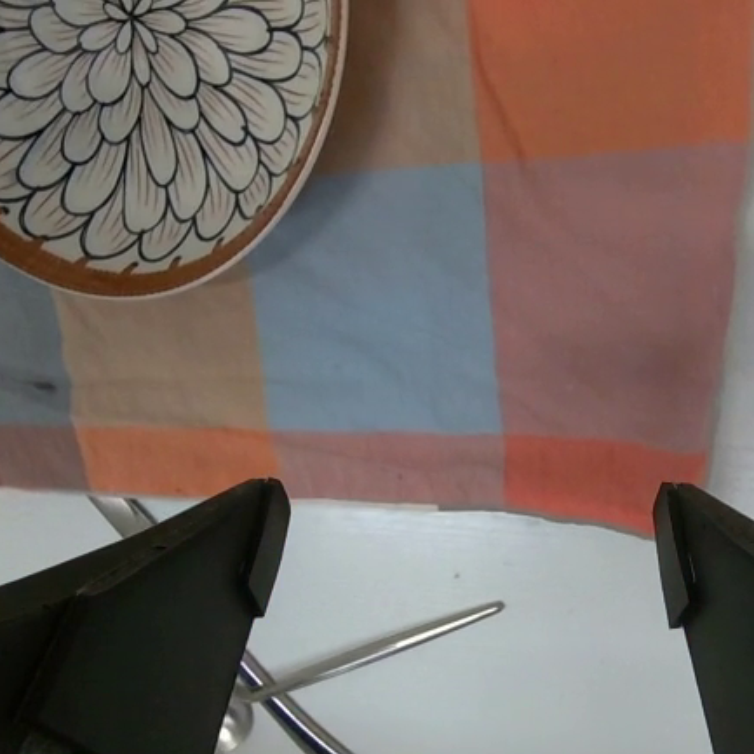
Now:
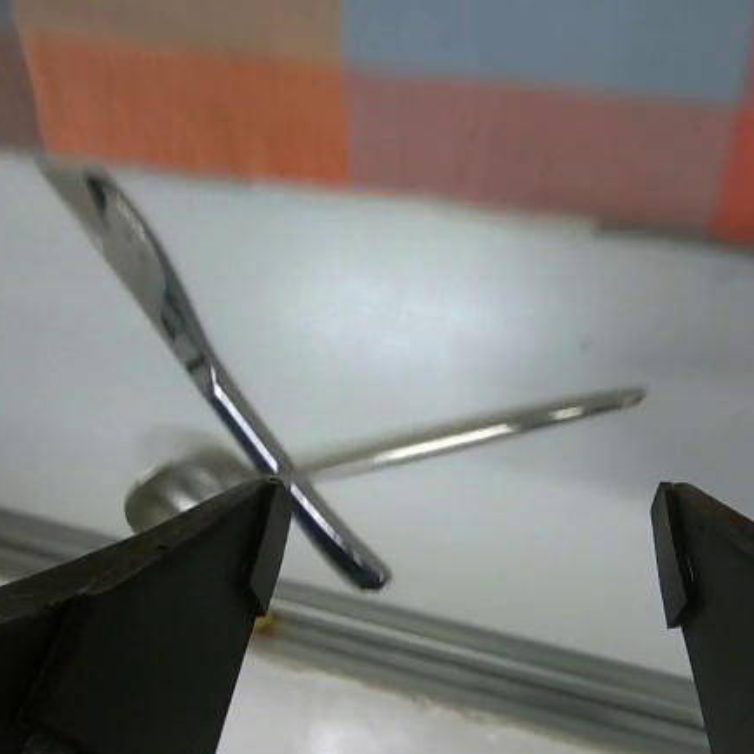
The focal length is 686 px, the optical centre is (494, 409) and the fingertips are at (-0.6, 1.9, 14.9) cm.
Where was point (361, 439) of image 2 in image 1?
[319, 655]
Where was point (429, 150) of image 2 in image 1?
[328, 473]
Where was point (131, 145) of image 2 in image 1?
[146, 484]
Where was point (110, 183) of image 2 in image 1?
[135, 503]
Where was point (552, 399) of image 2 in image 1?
[444, 614]
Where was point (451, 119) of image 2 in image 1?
[338, 454]
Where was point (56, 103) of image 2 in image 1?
[99, 463]
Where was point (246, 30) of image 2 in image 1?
[212, 415]
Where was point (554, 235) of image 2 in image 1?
[419, 512]
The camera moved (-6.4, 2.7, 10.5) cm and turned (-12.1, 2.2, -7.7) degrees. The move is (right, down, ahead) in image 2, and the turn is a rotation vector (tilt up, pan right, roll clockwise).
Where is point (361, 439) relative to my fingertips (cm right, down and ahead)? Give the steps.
Same point in image 1: (319, 655)
Lens distortion: small
Without the rotation = (319, 655) rotated by (12.1, -2.2, 7.7) degrees = (279, 477)
Disparity in x = 279 - 361 = -82 px
Pixels from centre = 279 - 494 = -215 px
Depth = (focal length · move right - pixels from centre · move ahead) / disparity = (686 · (-6.4) - (-215) · 10.5) / (-82) = (-4390.4 - (-2257.5)) / (-82) = -2132.9 / (-82) = 26.0 cm
Right of the camera = (x - centre x) · depth / focal length = (361 - 494) · 26.0 / 686 = -5.0 cm
Down from the camera = (y - centre y) · depth / focal length = (439 - 409) · 26.0 / 686 = 1.1 cm
From the fingertips = (right, down, depth) - fingertips = (-5.0, 1.1, 26.0) - (-0.6, 1.9, 14.9) = (-4.4, -0.8, 11.1) cm
Between the fingers? no
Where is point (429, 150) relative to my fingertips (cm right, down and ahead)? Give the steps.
Same point in image 1: (328, 473)
Lens distortion: small
Without the rotation = (328, 473) rotated by (12.1, -2.2, 7.7) degrees = (301, 303)
Disparity in y = 303 - 150 = 153 px
Pixels from centre = 303 - 409 = -106 px
Depth = (focal length · move down - pixels from centre · move ahead) / disparity = (686 · 2.7 - (-106) · 10.5) / 153 = (1852.2 - (-1113)) / 153 = 2965.2 / 153 = 19.4 cm
Right of the camera = (x - centre x) · depth / focal length = (429 - 494) · 19.4 / 686 = -1.8 cm
Down from the camera = (y - centre y) · depth / focal length = (150 - 409) · 19.4 / 686 = -7.3 cm
From the fingertips = (right, down, depth) - fingertips = (-1.8, -7.3, 19.4) - (-0.6, 1.9, 14.9) = (-1.2, -9.2, 4.5) cm
Between the fingers? no
